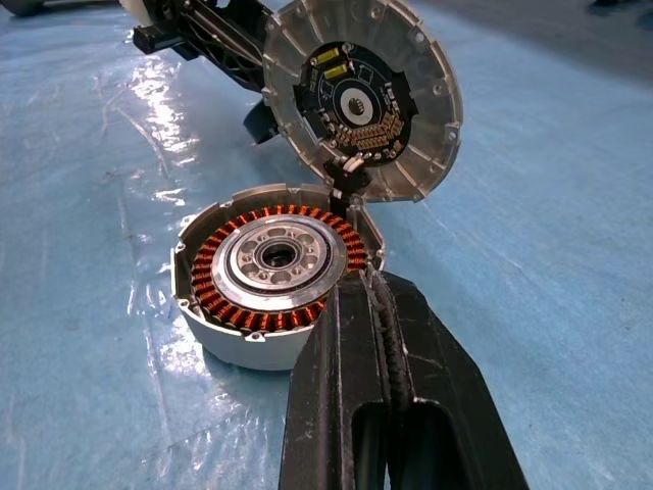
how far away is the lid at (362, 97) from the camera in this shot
around 15.8 centimeters
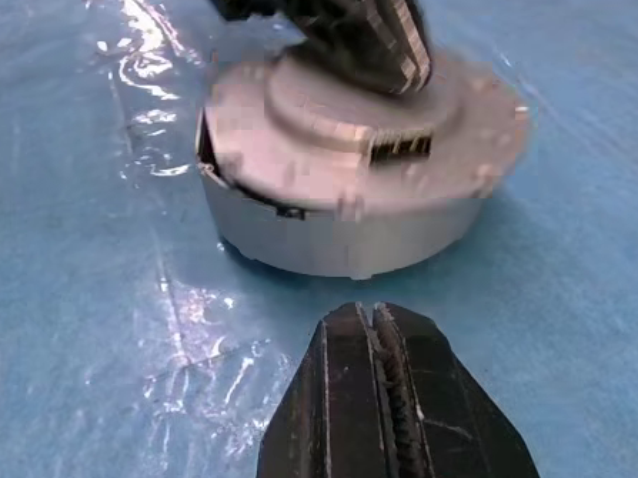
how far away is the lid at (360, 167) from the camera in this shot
around 14.6 centimeters
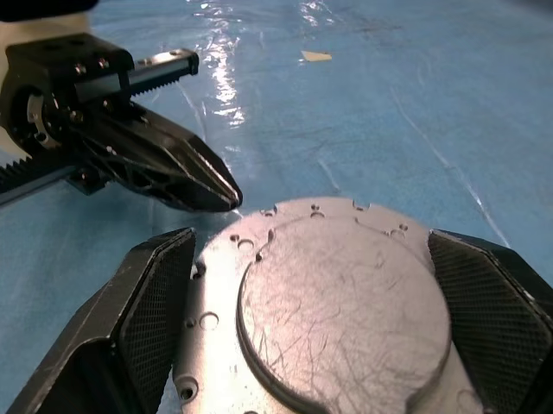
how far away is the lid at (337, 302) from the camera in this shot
around 8.0 centimeters
